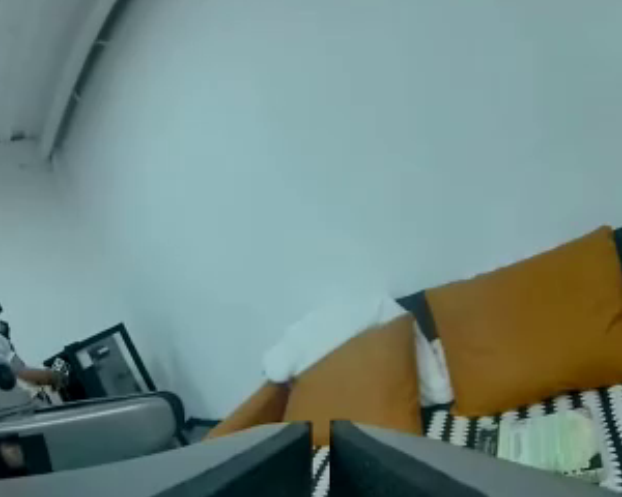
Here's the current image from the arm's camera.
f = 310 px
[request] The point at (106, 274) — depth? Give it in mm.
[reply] About 2291mm.
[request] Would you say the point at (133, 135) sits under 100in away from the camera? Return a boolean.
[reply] True
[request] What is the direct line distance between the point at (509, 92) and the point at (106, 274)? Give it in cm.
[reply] Around 276.7cm, point to point.
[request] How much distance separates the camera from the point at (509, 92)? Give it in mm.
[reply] 752mm.
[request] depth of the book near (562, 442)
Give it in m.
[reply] 0.460m.
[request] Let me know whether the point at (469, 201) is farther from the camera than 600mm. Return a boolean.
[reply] True
